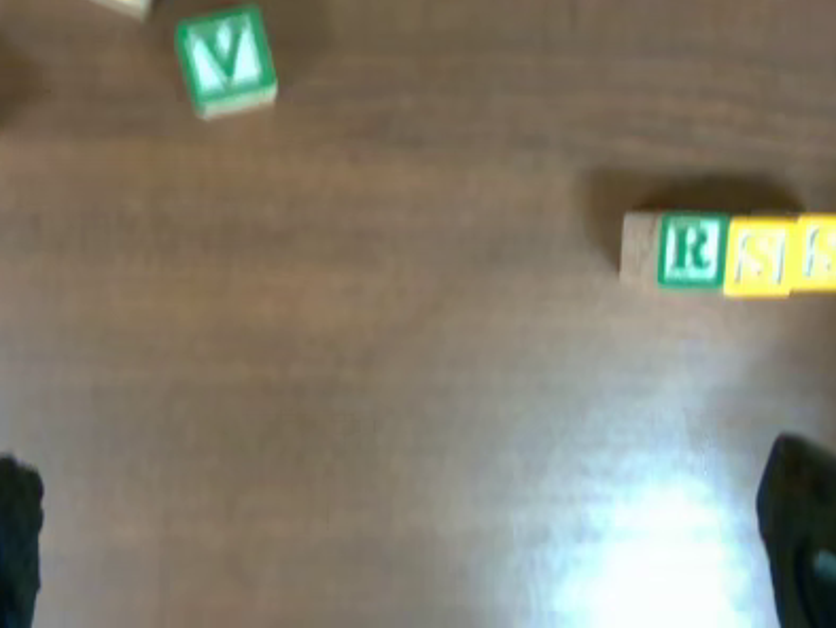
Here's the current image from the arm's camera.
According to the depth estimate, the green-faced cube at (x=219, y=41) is 24.6cm from the camera.
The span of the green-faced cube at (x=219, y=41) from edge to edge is 3.1cm.
